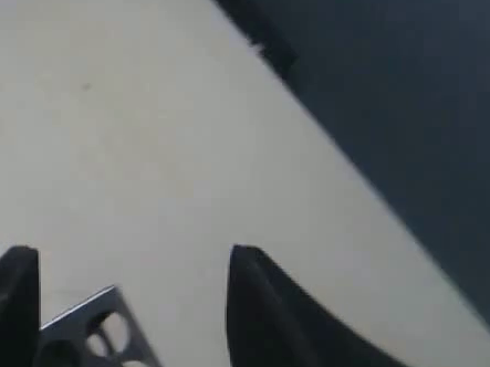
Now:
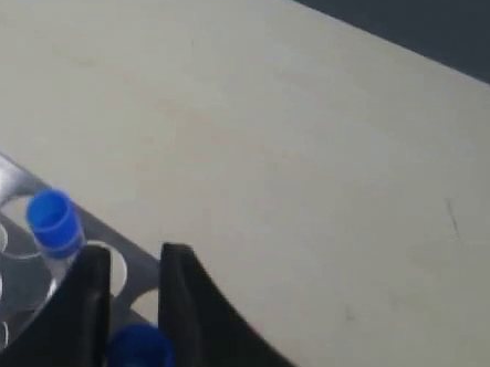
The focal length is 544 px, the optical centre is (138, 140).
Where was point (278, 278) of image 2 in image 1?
out of view
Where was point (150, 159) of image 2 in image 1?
out of view
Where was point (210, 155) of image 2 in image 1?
out of view
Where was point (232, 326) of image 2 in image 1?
on the gripper
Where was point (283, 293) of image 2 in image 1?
out of view
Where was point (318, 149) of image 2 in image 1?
out of view
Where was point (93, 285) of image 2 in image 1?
on the gripper
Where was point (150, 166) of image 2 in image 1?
out of view
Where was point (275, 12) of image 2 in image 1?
out of view
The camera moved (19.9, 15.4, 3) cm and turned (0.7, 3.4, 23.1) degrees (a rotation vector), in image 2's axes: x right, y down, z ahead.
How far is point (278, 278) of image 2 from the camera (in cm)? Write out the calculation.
Same point in image 1: out of view, so can't triangulate
Depth by eye ≈ 27.1 cm
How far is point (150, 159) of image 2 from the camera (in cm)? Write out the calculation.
Same point in image 1: out of view, so can't triangulate
Depth by eye ≈ 31.4 cm
